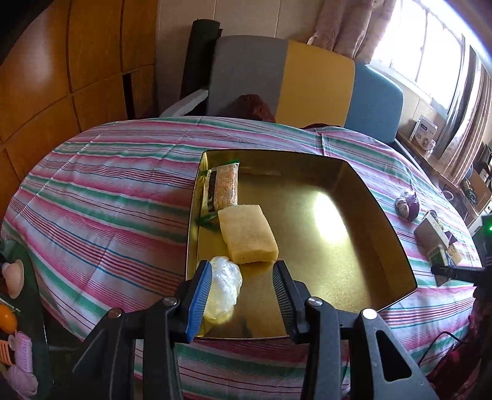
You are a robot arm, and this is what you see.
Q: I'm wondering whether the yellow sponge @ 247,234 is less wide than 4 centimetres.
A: No.
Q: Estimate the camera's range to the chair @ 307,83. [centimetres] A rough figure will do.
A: I'd say 75 centimetres.
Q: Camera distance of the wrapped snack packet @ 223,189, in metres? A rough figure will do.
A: I'd say 0.26 metres.
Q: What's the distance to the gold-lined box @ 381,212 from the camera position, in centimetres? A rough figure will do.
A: Looks like 24 centimetres.
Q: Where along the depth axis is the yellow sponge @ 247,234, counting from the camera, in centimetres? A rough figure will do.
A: Roughly 21 centimetres from the viewpoint.
